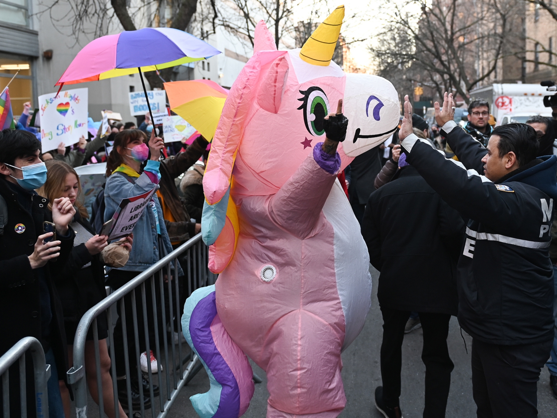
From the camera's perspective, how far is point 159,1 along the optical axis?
40.7 ft

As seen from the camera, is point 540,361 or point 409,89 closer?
point 540,361

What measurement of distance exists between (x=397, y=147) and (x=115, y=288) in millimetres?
2523

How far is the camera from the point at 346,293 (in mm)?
2719

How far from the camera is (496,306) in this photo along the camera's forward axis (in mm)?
2746

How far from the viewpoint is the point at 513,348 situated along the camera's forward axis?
276cm

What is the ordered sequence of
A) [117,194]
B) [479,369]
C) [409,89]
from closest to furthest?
[479,369], [117,194], [409,89]

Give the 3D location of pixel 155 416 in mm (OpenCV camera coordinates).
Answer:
(-924, 1565, 4052)

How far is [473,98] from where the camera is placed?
23.7 m

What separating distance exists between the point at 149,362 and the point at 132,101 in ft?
24.5

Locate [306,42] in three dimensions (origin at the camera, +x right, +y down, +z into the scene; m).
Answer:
(0.15, -0.88, 2.82)

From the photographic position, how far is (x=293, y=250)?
2.68 metres

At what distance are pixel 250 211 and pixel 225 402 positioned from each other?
986mm

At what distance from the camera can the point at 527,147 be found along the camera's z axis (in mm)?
2849

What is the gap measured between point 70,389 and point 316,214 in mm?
1570

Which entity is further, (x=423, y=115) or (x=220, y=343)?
(x=423, y=115)

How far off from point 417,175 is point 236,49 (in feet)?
115

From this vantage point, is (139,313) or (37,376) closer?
(37,376)

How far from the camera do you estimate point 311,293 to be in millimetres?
2669

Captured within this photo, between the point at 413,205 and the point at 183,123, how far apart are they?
496cm

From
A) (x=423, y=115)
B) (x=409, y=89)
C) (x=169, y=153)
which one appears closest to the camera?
(x=169, y=153)

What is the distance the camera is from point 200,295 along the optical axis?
2967mm

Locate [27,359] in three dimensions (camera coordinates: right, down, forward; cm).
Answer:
(-140, 84, 303)
